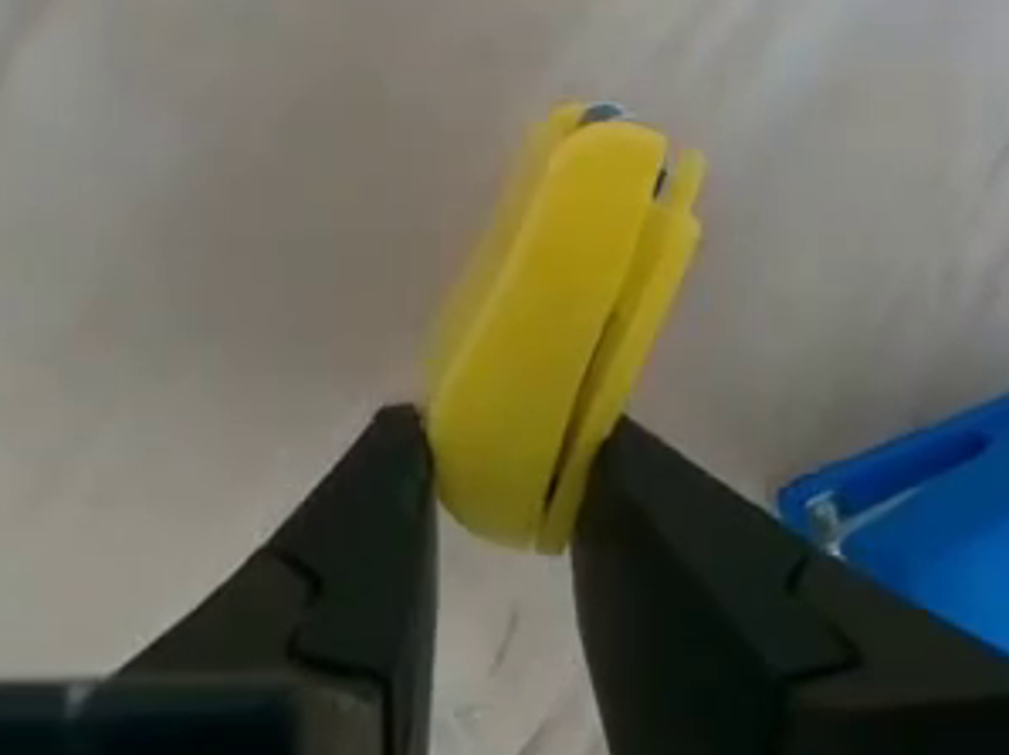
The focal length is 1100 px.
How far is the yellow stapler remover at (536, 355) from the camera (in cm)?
9.3
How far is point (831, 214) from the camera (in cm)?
12.3
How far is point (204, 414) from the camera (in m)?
0.123
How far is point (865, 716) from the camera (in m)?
0.051
